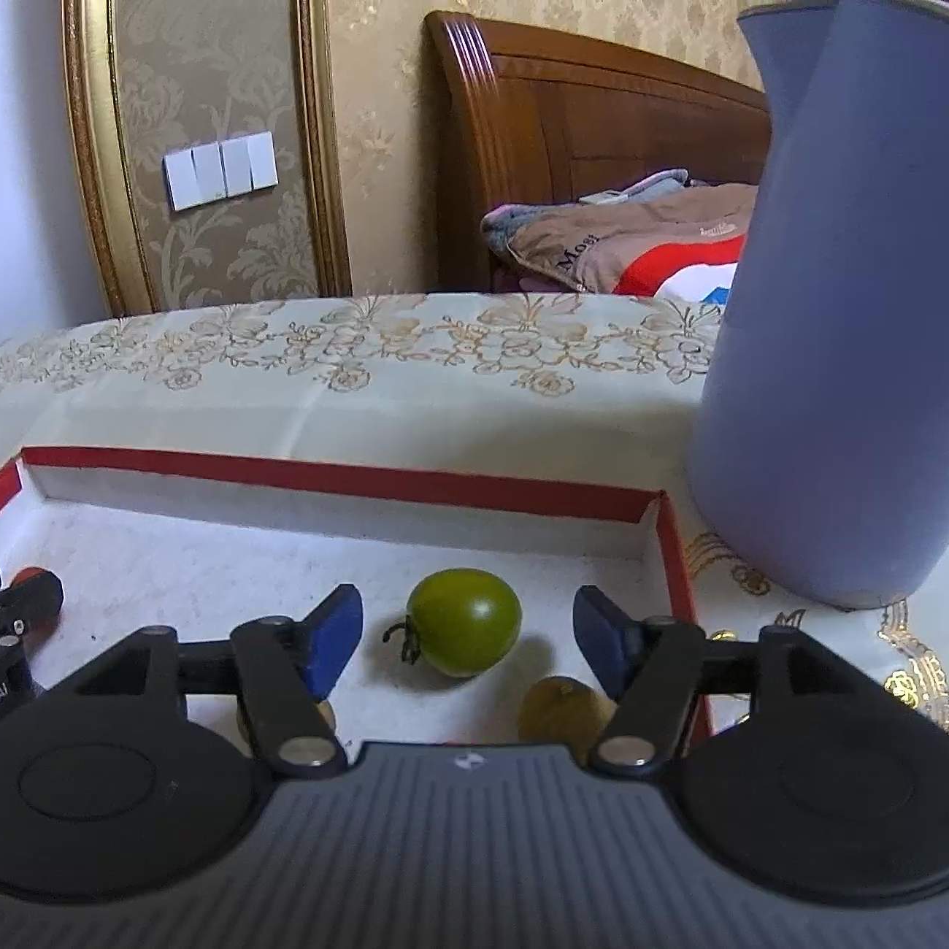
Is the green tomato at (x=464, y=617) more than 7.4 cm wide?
No
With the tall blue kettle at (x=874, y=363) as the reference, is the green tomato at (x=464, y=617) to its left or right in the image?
Left
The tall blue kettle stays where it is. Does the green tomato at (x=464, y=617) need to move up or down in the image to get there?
Up
